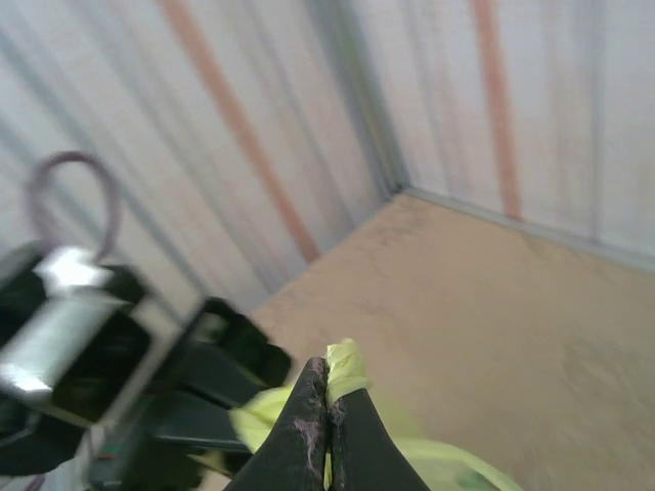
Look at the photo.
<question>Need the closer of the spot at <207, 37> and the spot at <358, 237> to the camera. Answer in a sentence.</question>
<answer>The spot at <207, 37> is nearer.</answer>
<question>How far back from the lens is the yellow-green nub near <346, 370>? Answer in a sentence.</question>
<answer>I'd say 8.6 cm.</answer>
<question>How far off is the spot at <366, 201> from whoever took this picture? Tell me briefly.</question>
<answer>Maybe 92.5 cm.</answer>
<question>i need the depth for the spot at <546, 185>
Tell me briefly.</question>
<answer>Depth: 61.2 cm.</answer>
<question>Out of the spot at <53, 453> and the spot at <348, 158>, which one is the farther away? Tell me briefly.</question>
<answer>The spot at <348, 158>, I'd say.</answer>
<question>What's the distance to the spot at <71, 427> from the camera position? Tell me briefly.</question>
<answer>Depth: 26.0 cm.</answer>
